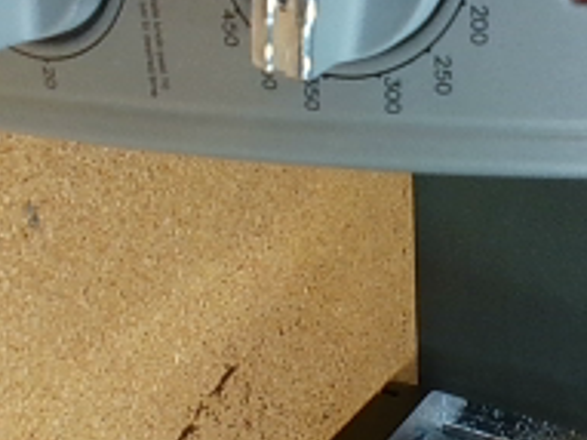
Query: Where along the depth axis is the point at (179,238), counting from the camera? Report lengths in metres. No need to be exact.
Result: 0.41 m
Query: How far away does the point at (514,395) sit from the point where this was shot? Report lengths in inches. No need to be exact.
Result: 24 in
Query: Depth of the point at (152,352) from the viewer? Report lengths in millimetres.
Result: 404 mm
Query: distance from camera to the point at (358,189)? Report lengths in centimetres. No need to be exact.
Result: 53 cm
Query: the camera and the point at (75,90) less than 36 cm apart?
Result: yes
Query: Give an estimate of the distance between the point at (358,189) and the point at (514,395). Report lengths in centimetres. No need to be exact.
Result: 19 cm
